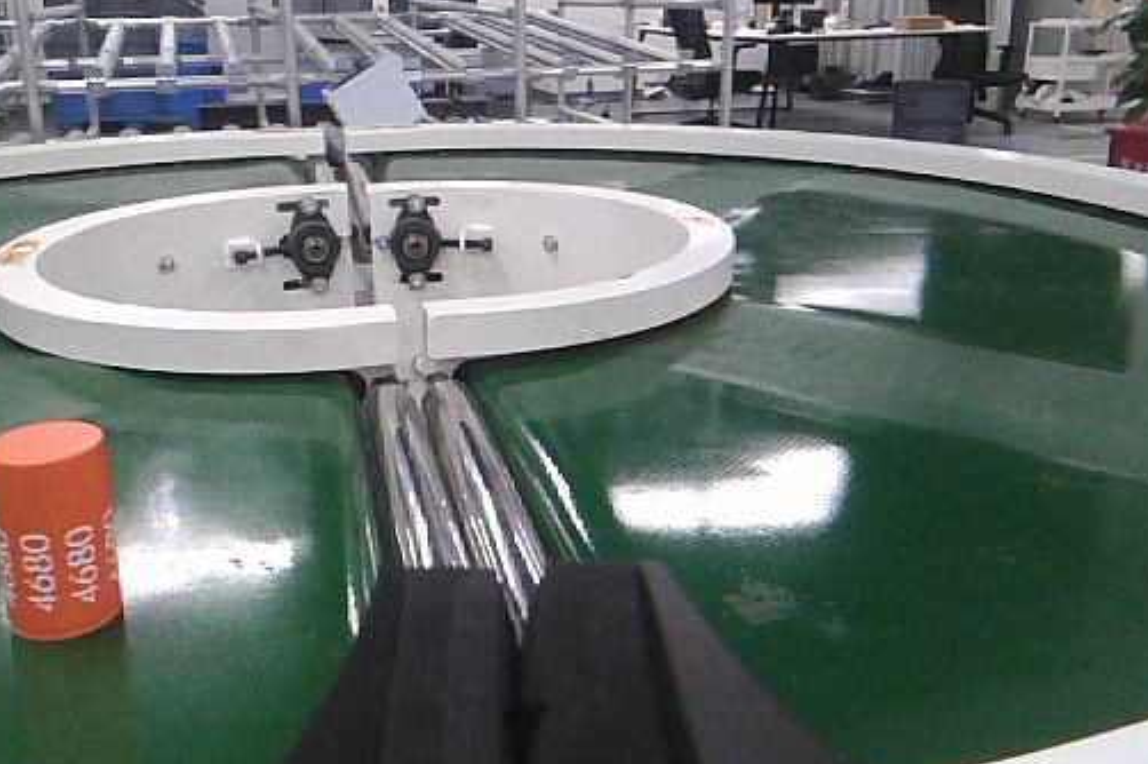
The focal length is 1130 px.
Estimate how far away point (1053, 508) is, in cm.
55.6
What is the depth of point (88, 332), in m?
0.770
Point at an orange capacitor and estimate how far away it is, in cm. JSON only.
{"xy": [51, 486], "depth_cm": 43.8}
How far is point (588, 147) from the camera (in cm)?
172.2
